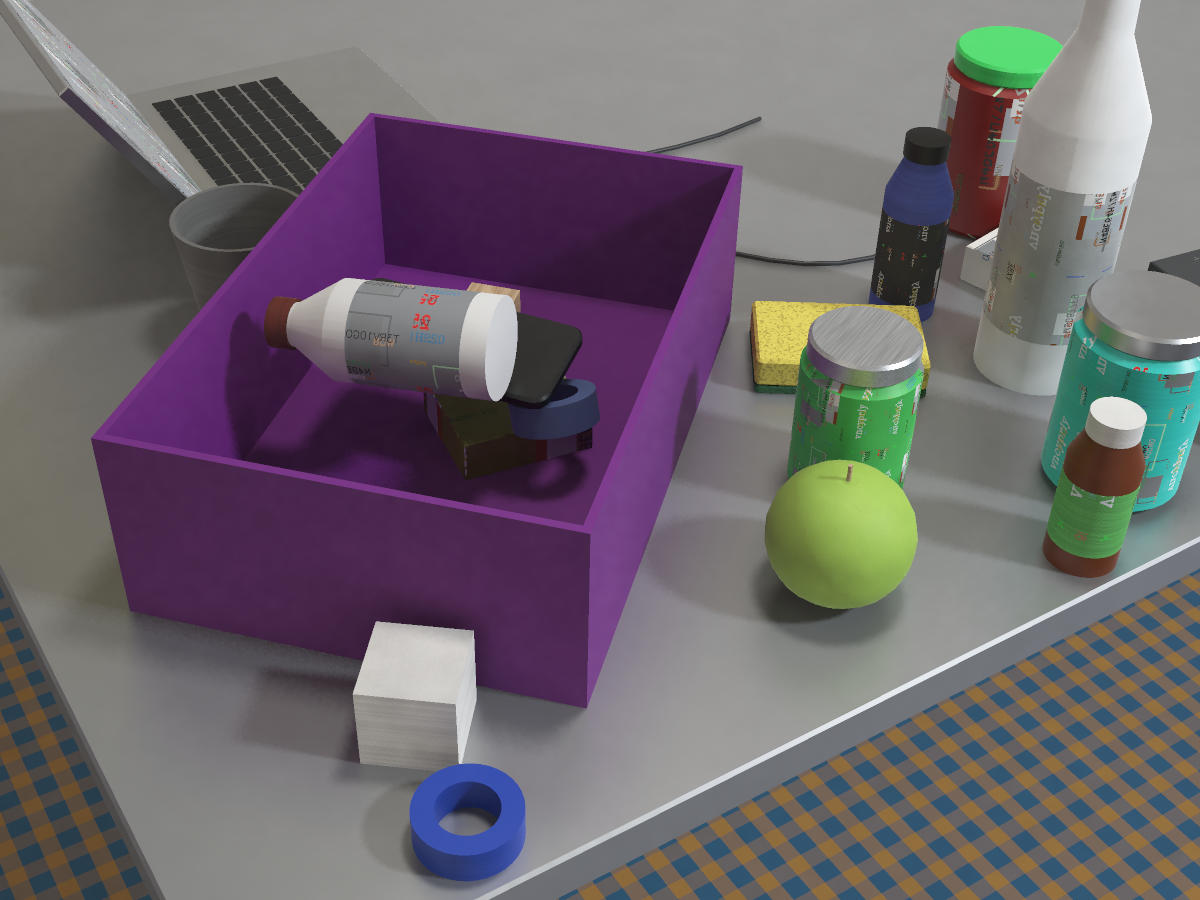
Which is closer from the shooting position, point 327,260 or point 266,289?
point 266,289

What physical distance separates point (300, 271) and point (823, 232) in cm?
41.7

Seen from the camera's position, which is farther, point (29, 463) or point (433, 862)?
point (29, 463)

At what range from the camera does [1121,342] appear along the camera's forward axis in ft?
2.893

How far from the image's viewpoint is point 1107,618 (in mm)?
2163

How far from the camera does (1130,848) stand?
6.096 feet

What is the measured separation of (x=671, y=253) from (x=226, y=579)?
1.330 feet

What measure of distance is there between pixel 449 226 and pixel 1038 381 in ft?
1.370

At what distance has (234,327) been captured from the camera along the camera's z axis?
0.921 meters

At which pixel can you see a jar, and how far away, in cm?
(1138,365), 88.2 cm

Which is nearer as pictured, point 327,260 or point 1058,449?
point 1058,449

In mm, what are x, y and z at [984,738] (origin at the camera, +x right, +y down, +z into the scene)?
(484, 363, 1988)

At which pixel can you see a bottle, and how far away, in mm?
[914, 224], 1057 mm

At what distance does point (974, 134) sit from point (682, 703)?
0.539 m

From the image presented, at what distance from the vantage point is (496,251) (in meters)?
1.118

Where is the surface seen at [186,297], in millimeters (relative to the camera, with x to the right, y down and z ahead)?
(-292, -108, 1115)

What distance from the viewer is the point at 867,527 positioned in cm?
83.1

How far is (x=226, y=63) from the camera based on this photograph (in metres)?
1.418

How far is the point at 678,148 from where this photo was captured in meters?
1.306
